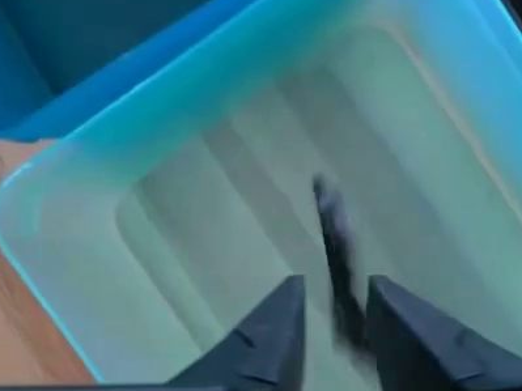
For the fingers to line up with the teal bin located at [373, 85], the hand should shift 2.4 cm to the right.
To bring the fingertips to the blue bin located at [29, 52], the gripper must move 14.8 cm to the left, 6.0 cm up and 13.0 cm forward.
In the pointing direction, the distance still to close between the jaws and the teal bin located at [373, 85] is 11.9 cm.
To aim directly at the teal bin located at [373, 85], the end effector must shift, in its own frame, up.
